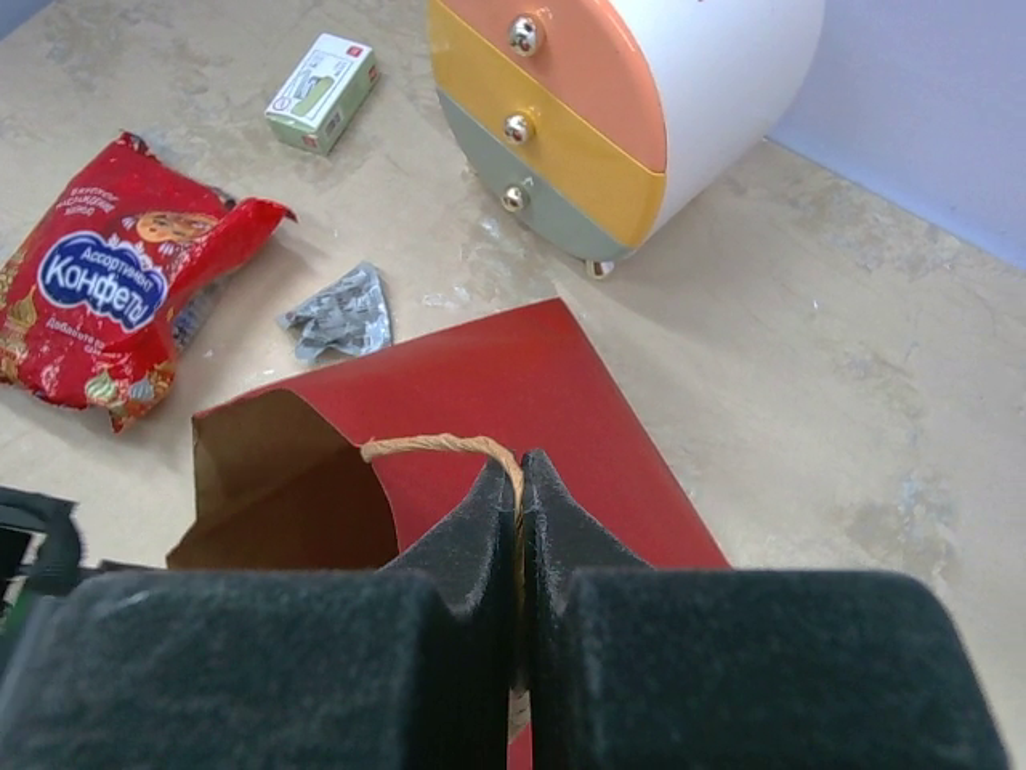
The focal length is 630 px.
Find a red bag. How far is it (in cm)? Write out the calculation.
Pixel: (108, 287)
Opposite edges: (36, 395), (193, 179)
Size in the image = √((193 − 36)² + (395 − 179)²) = 267 px
Real size ≈ 21.3 cm
Depth = focal length × real size ÷ size in the image = 630 × 21.3 ÷ 267 = 50.3 cm
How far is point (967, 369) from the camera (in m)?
0.540
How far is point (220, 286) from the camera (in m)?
0.528
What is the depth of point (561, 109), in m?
0.401
